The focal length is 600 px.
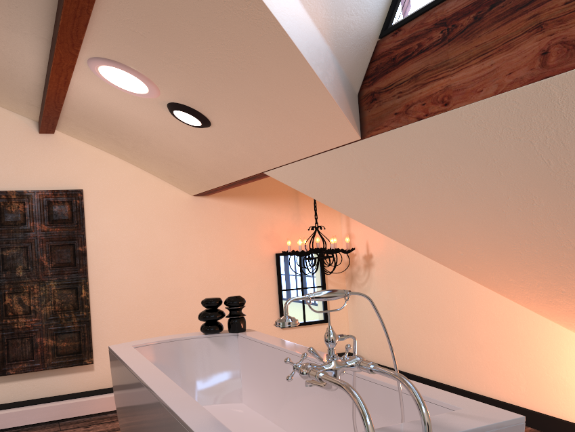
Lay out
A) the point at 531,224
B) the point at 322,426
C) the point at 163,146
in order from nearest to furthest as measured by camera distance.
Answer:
the point at 531,224 < the point at 322,426 < the point at 163,146

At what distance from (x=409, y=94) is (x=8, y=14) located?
1.76m

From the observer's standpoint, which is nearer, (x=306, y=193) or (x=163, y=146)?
(x=306, y=193)

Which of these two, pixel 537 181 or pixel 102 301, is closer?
pixel 537 181

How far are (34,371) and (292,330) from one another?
6.70 ft

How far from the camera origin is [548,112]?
168 cm

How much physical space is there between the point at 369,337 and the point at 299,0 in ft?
11.6

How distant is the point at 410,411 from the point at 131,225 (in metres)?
3.16

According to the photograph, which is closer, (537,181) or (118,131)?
(537,181)

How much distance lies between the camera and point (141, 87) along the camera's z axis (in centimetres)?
288

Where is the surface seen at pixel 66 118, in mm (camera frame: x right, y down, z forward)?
(-1465, -646, 3996)

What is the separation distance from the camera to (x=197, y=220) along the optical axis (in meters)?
4.82

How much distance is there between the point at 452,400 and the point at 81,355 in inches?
129

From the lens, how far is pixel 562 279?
215 cm

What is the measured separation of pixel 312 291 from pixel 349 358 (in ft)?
11.4

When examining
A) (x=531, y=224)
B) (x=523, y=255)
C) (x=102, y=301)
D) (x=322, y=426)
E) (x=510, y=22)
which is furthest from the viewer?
(x=102, y=301)

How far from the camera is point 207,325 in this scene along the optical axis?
3.35m

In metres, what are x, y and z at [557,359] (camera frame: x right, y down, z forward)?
(1.48, 0.78, 3.27)

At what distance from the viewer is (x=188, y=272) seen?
476 centimetres

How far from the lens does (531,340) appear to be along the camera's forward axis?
11.3 ft

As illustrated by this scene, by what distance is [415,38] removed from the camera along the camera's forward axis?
7.00 feet

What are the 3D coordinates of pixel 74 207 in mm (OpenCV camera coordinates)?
(-1555, -59, 4393)

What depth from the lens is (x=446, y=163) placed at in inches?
85.3
